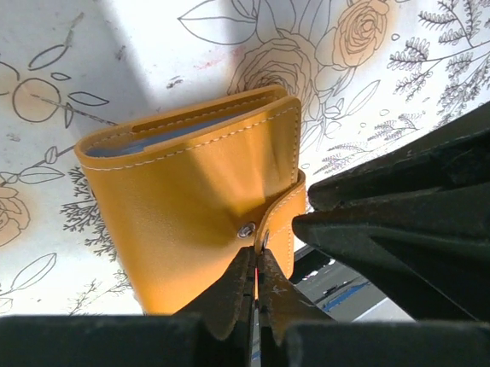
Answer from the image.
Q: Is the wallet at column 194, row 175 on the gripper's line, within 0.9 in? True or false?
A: False.
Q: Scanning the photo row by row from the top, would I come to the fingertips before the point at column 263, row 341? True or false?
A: True.
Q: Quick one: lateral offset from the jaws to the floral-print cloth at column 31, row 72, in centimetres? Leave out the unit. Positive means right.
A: -5.7
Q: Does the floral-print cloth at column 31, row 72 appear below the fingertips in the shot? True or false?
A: False.
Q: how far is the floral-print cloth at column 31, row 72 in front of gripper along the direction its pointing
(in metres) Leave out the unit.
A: 0.006
